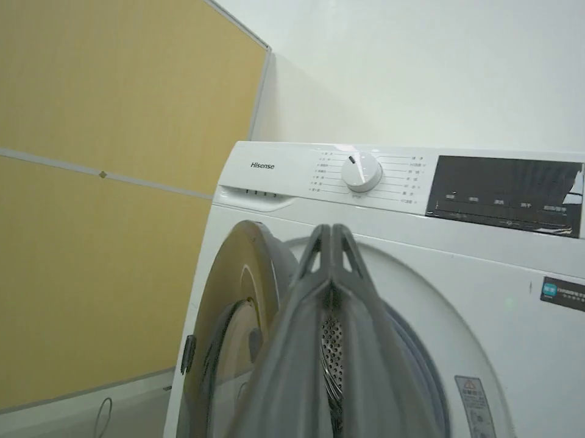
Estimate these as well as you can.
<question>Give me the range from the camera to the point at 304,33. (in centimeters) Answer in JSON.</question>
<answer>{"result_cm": 136.1}</answer>
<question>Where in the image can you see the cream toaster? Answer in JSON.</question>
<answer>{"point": null}</answer>
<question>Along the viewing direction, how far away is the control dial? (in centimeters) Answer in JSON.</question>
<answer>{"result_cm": 43.4}</answer>
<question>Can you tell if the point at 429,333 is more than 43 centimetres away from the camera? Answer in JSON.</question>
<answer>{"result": false}</answer>
